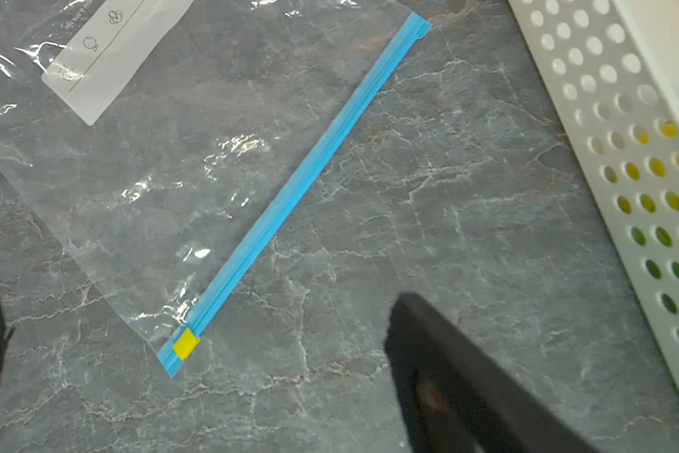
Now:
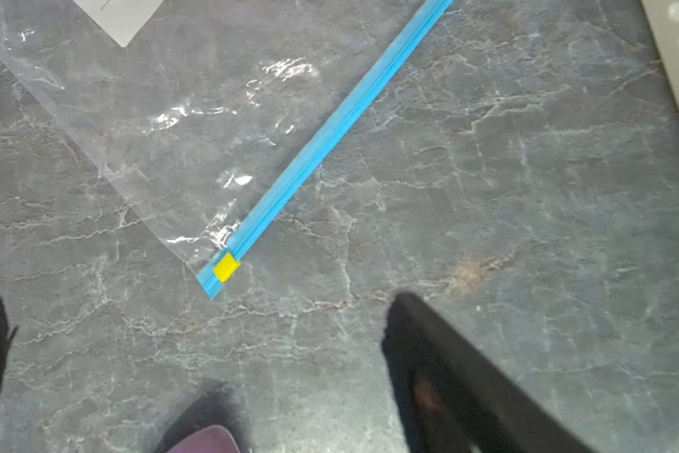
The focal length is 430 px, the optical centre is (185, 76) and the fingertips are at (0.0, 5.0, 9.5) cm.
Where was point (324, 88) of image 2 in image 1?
[275, 162]
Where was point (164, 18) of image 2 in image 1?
[129, 98]
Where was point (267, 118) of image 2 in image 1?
[224, 191]
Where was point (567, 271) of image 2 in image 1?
[506, 335]
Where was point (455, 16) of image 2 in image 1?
[388, 95]
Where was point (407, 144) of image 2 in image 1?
[353, 215]
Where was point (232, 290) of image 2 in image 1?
[192, 368]
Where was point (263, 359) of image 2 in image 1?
[223, 442]
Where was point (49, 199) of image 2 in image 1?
[12, 277]
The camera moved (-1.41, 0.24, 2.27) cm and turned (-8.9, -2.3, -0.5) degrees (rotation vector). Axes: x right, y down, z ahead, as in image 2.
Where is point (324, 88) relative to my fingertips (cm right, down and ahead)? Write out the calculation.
In image 1: (275, 162)
Lens distortion: small
With the camera's turn undone = (275, 162) rotated by (8.9, 2.3, 0.5) degrees = (291, 95)
Parallax in x = 291 - 324 = -33 px
Pixels from centre = 291 - 185 = 106 px
Depth = (focal length · move right - pixels from centre · move ahead) / parallax = (430 · (-1.41) - 106 · 2.27) / (-33) = (-606.3 - 240.62) / (-33) = -846.92 / (-33) = 25.7 cm
Right of the camera = (x - centre x) · depth / focal length = (324 - 185) · 25.7 / 430 = 8.3 cm
Down from the camera = (y - centre y) · depth / focal length = (88 - 76) · 25.7 / 430 = 0.7 cm
From the fingertips = (right, down, depth) - fingertips = (8.3, 0.7, 25.7) - (0.0, 5.0, 9.5) = (8.3, -4.3, 16.2) cm
Is that point where the fingertips would close? no
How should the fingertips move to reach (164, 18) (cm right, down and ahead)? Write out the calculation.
In image 1: (129, 98)
Lens distortion: small
With the camera's turn undone = (129, 98) rotated by (8.9, 2.3, 0.5) degrees = (146, 31)
Parallax in x = 146 - 164 = -18 px
Pixels from centre = 146 - 185 = -39 px
Depth = (focal length · move right - pixels from centre · move ahead) / parallax = (430 · (-1.41) - (-39) · 2.27) / (-18) = (-606.3 - (-88.53)) / (-18) = -517.77 / (-18) = 28.8 cm
Right of the camera ≈ -1.4 cm
Down from the camera ≈ -3.6 cm
From the fingertips = (right, down, depth) - fingertips = (-1.4, -3.6, 28.8) - (0.0, 5.0, 9.5) = (-1.4, -8.6, 19.3) cm
Is that point where the fingertips would close? no
